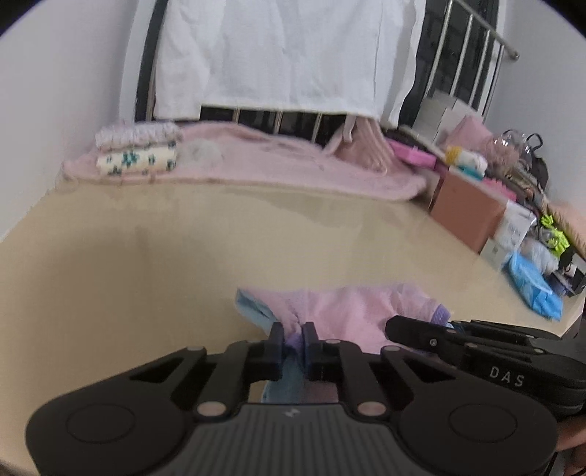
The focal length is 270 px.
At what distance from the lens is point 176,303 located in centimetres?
23.3

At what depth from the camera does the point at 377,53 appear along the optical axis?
611 mm

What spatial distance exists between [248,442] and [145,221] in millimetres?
359

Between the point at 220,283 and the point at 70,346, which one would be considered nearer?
the point at 70,346

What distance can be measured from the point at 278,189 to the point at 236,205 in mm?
129

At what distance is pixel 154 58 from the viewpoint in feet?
1.835

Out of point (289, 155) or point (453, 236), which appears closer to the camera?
point (453, 236)

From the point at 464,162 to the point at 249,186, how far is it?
1.747 feet

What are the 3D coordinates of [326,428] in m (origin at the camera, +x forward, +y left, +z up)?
(0.052, -0.008, -0.037)

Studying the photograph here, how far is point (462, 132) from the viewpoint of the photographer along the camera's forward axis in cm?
63.9

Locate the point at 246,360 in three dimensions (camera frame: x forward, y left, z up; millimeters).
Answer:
(89, 16, -33)

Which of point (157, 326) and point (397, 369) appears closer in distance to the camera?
point (397, 369)

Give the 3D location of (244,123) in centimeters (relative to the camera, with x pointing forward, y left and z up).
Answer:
(76.1, 14.7, 43.7)

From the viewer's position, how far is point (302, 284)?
0.972 feet

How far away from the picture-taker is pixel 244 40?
0.539 metres

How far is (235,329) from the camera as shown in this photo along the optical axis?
0.738 ft

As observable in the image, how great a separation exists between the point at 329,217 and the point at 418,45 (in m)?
0.854

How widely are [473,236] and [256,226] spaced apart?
1.595ft

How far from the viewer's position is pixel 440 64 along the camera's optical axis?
73.2 cm

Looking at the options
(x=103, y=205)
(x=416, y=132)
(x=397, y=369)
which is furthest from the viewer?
(x=416, y=132)

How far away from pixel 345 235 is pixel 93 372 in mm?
379

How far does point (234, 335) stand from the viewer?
0.722 ft

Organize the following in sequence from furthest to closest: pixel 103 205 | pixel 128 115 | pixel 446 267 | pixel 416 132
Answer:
pixel 416 132 > pixel 128 115 > pixel 446 267 > pixel 103 205
